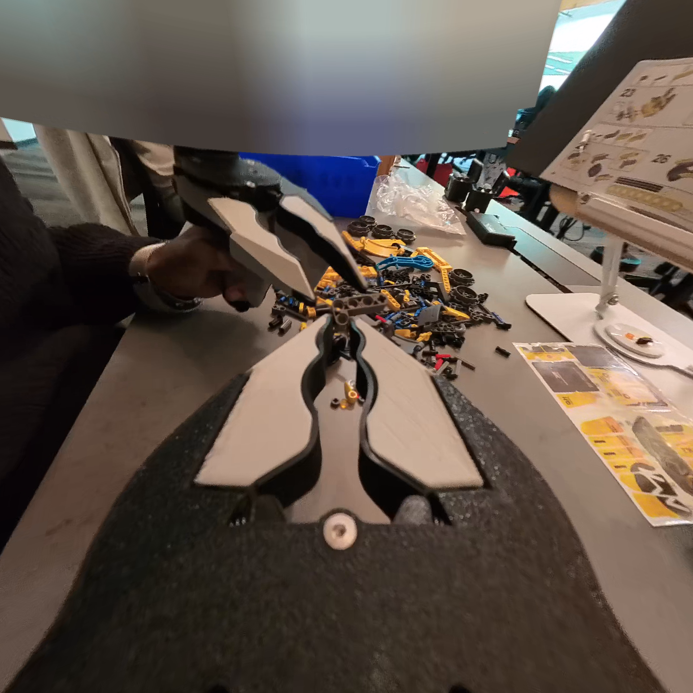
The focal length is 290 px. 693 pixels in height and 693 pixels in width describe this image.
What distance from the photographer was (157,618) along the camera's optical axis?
42 mm

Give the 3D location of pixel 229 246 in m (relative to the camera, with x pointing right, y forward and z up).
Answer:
(-0.071, 0.177, 0.061)

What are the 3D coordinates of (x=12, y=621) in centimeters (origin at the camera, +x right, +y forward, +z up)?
(-15.2, 13.2, -12.5)

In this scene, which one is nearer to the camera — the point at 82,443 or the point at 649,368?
the point at 82,443

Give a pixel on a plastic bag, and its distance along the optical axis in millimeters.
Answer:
[408,202], 554 millimeters

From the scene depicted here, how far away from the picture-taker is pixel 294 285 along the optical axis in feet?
0.55

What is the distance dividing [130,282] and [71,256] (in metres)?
0.05

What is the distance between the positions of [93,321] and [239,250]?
0.727ft

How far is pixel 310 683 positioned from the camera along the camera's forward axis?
3.7 cm

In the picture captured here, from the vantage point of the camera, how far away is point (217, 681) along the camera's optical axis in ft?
0.12

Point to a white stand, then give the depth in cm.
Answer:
[570,311], 41.0 cm

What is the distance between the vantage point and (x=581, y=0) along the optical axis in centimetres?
456.0

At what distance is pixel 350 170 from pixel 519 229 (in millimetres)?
424

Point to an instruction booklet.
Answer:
[630, 123]

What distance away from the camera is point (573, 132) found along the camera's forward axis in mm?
351

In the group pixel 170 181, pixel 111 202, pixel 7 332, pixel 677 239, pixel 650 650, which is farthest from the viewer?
pixel 170 181

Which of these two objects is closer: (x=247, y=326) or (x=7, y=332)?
(x=7, y=332)

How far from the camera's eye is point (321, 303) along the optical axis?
334 millimetres

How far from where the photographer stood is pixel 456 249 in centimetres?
53.2

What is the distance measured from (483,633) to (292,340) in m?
0.09
